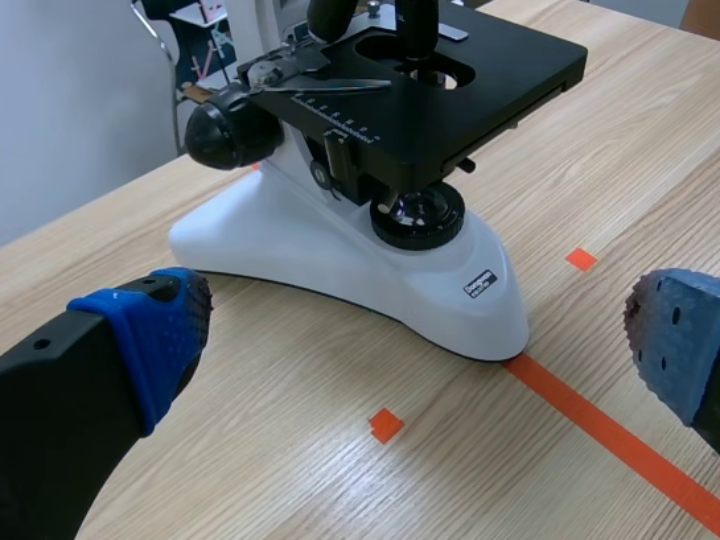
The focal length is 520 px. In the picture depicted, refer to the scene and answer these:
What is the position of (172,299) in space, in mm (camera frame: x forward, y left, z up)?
(102, 36, -6)

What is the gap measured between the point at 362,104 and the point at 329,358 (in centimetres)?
18.9

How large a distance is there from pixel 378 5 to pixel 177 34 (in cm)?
111.3

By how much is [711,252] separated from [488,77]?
0.274 metres

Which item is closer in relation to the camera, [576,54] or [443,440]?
[576,54]

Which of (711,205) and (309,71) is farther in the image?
(711,205)

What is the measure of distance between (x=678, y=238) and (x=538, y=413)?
21.2cm

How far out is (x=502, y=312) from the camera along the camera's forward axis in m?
0.336

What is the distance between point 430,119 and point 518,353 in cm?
18.0

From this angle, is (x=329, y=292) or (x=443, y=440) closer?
(x=443, y=440)

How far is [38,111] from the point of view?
1.267 metres

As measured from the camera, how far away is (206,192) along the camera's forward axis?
531 mm

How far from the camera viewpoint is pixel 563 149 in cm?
51.8

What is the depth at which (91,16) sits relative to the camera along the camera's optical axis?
4.123ft

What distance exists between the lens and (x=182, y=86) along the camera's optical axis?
1.389m

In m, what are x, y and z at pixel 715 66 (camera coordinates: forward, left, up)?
(0.592, -0.409, 0.235)

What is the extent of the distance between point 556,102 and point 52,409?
603mm

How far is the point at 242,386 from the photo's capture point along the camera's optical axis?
0.369 m

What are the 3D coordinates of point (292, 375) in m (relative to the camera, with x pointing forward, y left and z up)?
(0.370, 0.048, -0.076)

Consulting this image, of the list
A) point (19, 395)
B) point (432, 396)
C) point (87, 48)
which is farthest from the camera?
point (87, 48)

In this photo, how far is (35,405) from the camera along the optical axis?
0.071 m

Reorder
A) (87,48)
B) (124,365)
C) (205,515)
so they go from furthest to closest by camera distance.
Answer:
(87,48)
(205,515)
(124,365)

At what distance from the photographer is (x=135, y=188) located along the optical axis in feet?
1.809
